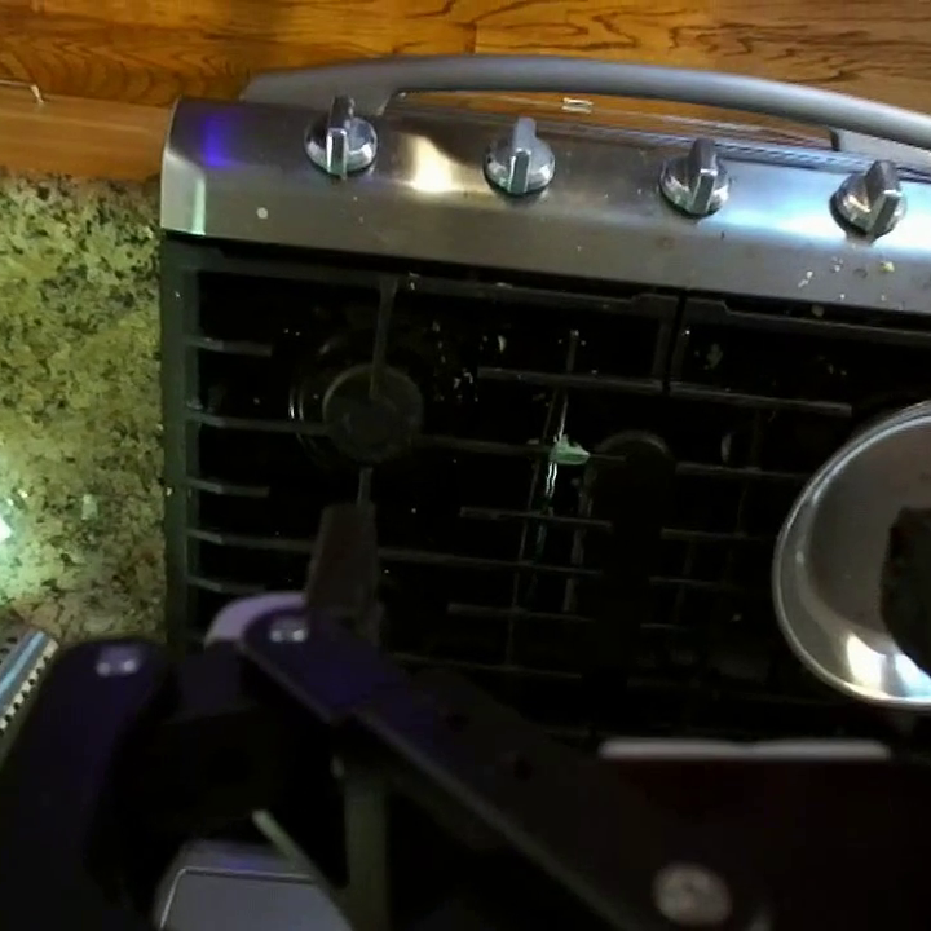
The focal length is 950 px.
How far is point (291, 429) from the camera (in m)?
0.73
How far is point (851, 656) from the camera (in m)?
0.76
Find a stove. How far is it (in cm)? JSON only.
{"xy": [548, 314], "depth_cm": 69.2}
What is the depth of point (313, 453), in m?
0.74
